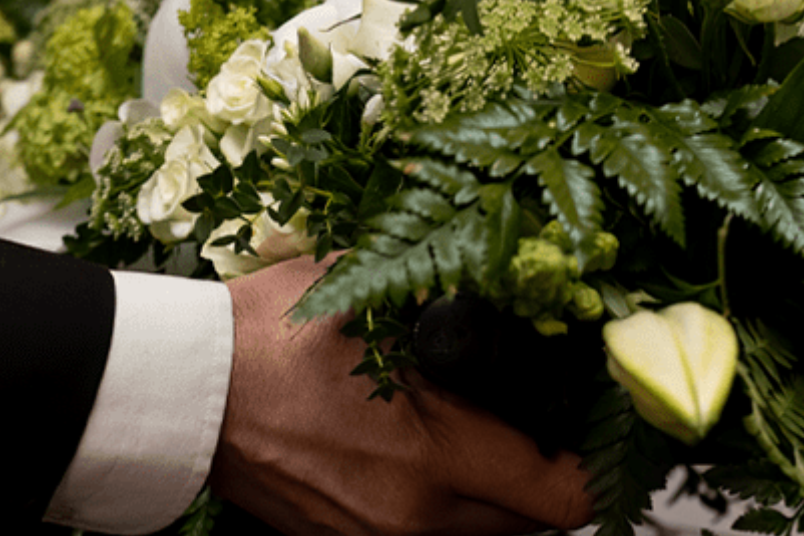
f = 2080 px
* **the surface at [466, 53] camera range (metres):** 0.637
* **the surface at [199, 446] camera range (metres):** 0.686
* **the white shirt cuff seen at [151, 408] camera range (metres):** 0.678
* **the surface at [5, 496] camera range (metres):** 0.668
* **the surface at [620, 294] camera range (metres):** 0.636
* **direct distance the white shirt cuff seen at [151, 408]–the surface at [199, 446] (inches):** 0.8
